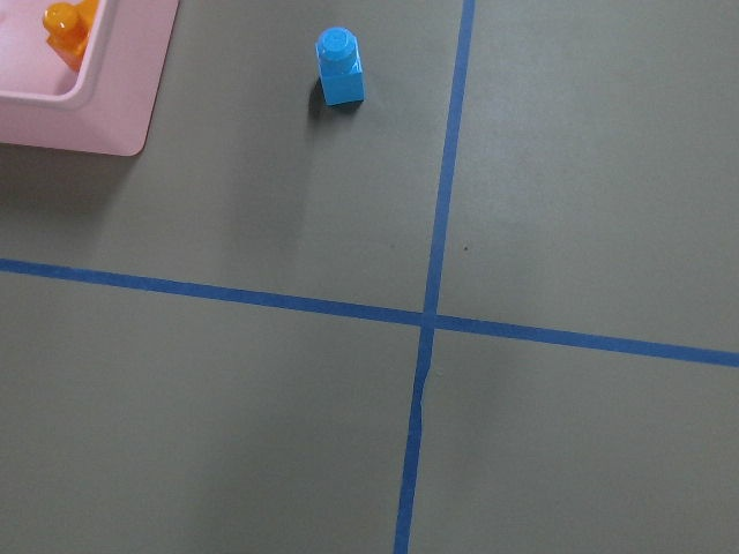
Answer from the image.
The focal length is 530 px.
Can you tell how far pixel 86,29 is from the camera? ~39.7 cm
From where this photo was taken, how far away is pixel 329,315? ~38.9 cm
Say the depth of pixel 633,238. ~39.2 cm
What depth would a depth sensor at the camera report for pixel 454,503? ~35.8 cm
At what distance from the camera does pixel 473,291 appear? ~38.9 cm
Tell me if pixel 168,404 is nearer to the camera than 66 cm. yes
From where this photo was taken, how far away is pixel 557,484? ~35.8 cm
